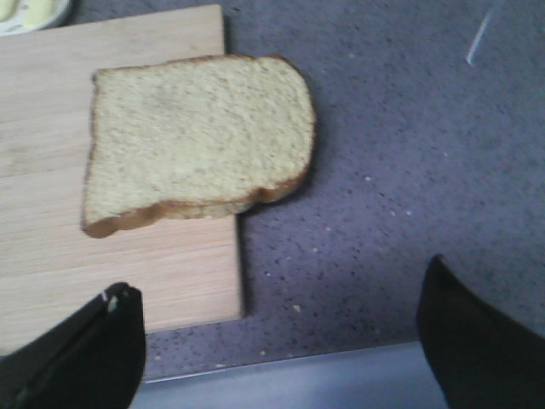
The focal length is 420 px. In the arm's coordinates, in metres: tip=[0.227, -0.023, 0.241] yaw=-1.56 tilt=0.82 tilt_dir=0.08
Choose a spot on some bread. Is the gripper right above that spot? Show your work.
Bread: pixel (205, 136)
Where the gripper would land: (301, 356)
Gap right in the image ≈ -0.051 m
Gap up in the image ≈ 0.125 m
Image right, in the arm's axes = (cos(yaw), sin(yaw)) = (cos(-1.56), sin(-1.56)) = (0.011, -1.000)
Image up, in the arm's axes = (-sin(yaw), cos(yaw)) = (1.000, 0.011)
Move = gap right · image right + gap up · image up = -0.051 · (0.011, -1.000) + 0.125 · (1.000, 0.011) = (0.124, 0.052) m
Goal = tip + move = (0.227, -0.023) + (0.124, 0.052) = (0.351, 0.029) m
Distance to move = √(0.124² + 0.052²) = 0.134 m
Lined up (within 0.02 m)? 0.134 ≥ 0.02, so no
